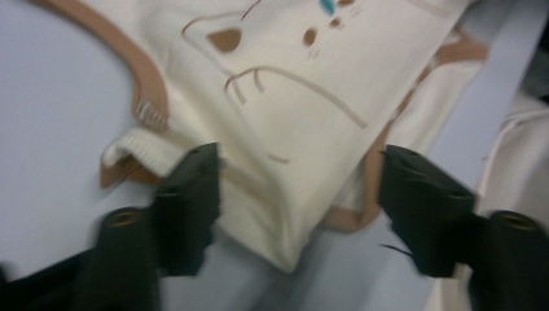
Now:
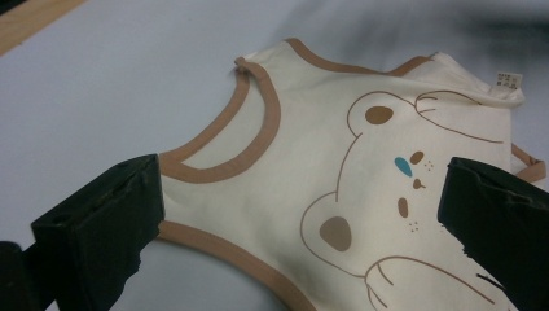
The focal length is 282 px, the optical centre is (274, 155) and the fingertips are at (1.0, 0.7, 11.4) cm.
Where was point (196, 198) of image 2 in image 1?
out of view
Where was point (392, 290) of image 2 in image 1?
[260, 94]
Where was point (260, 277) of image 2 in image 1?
[116, 45]
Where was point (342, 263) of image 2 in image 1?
[216, 59]
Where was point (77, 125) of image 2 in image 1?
out of view
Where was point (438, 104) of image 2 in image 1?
out of view
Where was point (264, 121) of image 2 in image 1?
out of view
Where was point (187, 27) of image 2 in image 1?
out of view
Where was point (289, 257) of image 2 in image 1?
[160, 36]
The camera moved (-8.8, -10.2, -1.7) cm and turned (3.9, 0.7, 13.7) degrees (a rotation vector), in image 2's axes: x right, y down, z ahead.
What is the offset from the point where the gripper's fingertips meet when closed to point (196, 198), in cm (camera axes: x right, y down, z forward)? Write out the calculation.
In image 1: out of view, so can't triangulate
Estimated depth ≈ 19.7 cm
Right of the camera = (x - centre x) · depth / focal length = (196 - 274) · 19.7 / 282 = -5.4 cm
Down from the camera = (y - centre y) · depth / focal length = (198 - 155) · 19.7 / 282 = 3.0 cm
From the fingertips = (right, down, depth) - fingertips = (-5.4, 3.0, 19.7) - (1.0, 0.7, 11.4) = (-6.4, 2.3, 8.3) cm
Between the fingers? no
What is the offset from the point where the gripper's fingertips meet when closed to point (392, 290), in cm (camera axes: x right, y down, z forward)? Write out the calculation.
In image 1: (260, 94)
Lens distortion: small
With the camera's turn undone = (260, 94) rotated by (-3.9, -0.7, -13.7) degrees = (245, 119)
Parallax in y = 119 - 290 = -171 px
Pixels from centre = 119 - 155 = -36 px
Depth = (focal length · move down - pixels from centre · move ahead) / parallax = (282 · (-10.2) - (-36) · (-1.7)) / (-171) = (-2876.4 - 61.2) / (-171) = -2937.6 / (-171) = 17.2 cm
Right of the camera = (x - centre x) · depth / focal length = (392 - 274) · 17.2 / 282 = 7.2 cm
Down from the camera = (y - centre y) · depth / focal length = (290 - 155) · 17.2 / 282 = 8.2 cm
From the fingertips = (right, down, depth) - fingertips = (7.2, 8.2, 17.2) - (1.0, 0.7, 11.4) = (6.2, 7.5, 5.8) cm
Between the fingers? no
